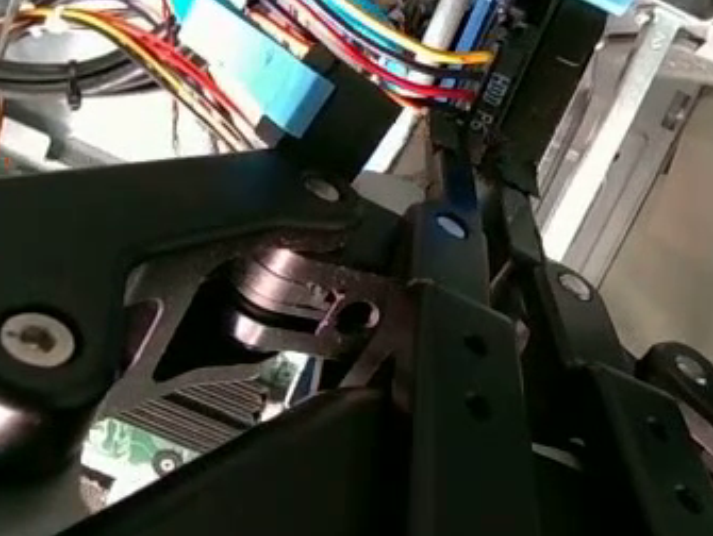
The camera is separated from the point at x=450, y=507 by 7.1 cm.
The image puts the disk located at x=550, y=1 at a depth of 16.0 cm.
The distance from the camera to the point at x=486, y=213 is 14.0 cm.
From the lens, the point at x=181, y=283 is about 9.5 cm away.
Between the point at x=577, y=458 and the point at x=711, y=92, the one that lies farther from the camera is the point at x=711, y=92.
